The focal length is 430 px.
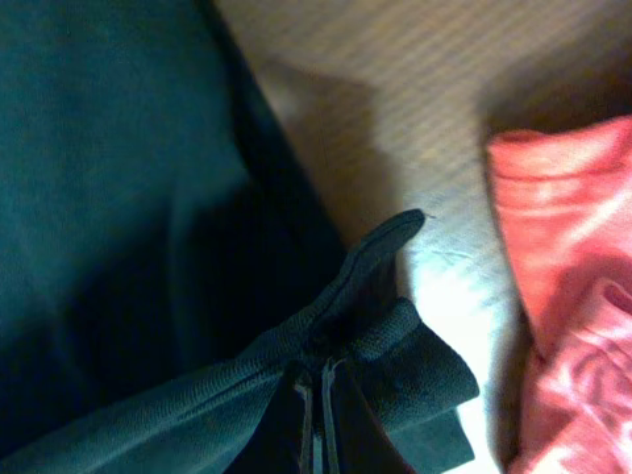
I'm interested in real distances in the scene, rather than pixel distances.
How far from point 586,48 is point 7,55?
0.184 metres

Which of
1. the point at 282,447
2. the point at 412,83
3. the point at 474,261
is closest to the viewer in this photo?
the point at 282,447

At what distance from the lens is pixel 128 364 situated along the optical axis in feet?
0.571

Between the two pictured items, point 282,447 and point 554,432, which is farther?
point 554,432

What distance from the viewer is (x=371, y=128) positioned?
144 millimetres

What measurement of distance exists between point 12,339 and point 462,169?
0.608ft

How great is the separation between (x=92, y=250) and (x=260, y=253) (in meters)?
0.062

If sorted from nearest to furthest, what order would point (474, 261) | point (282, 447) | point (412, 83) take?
point (282, 447), point (412, 83), point (474, 261)

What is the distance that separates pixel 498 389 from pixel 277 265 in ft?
0.367

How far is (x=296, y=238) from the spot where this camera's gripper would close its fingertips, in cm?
7.1

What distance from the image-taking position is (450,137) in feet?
0.476

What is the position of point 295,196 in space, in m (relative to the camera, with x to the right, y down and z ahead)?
(-0.007, -0.014, 0.153)

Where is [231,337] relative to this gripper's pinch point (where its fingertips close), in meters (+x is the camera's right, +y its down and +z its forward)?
(-0.033, 0.005, 0.074)

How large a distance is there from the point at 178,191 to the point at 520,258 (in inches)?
4.74

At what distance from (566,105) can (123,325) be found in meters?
0.180

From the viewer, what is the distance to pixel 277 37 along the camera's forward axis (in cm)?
13.4

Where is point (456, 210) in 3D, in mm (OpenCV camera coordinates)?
(51, -10, 155)

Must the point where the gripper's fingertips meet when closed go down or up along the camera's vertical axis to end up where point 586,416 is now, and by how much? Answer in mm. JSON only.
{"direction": "down", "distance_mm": 25}

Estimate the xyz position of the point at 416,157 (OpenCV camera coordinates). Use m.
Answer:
(0.035, -0.028, 0.148)

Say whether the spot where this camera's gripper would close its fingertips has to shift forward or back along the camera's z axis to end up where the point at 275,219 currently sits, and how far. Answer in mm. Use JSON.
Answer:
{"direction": "forward", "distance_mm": 59}

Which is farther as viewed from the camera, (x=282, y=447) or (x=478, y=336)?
(x=478, y=336)

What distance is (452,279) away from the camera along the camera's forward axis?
0.543 feet

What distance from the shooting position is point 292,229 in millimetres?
156

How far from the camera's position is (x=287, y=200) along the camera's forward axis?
153 millimetres

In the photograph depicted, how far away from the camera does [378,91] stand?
0.458 feet

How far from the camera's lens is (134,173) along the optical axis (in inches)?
5.83

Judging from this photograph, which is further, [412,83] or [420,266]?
[420,266]
